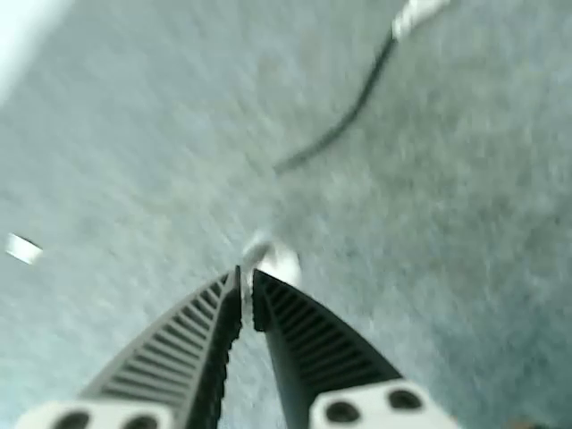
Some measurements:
From the lens, the spot at pixel column 437, row 100 is about 27.2 cm away.
The distance from the camera to the spot at pixel column 145, row 48 is 37.0 cm.
The camera is separated from the spot at pixel column 222, row 155 by 33.1 cm.
A straight line from the spot at pixel column 497, row 240 to the spot at pixel column 437, row 100 would be 10.0 cm long.
Between the spot at pixel column 230, row 128 and the spot at pixel column 497, row 240, the one that comes first in depth is the spot at pixel column 497, row 240.
The spot at pixel column 505, row 190 appears at a camera distance of 25.3 cm.
